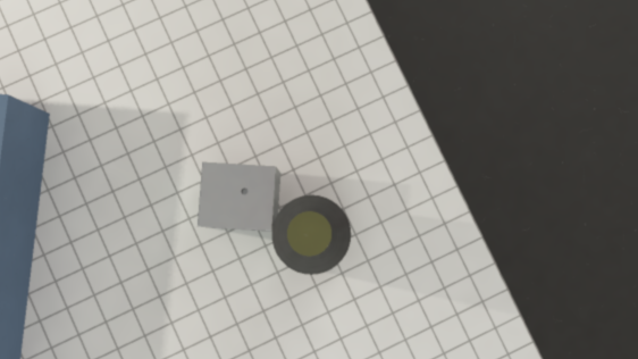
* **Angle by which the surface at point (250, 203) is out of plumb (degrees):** 90
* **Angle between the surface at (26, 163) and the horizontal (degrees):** 90
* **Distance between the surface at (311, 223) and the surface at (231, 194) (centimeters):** 14
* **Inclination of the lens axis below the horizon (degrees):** 85
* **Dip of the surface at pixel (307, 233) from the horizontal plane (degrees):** 0
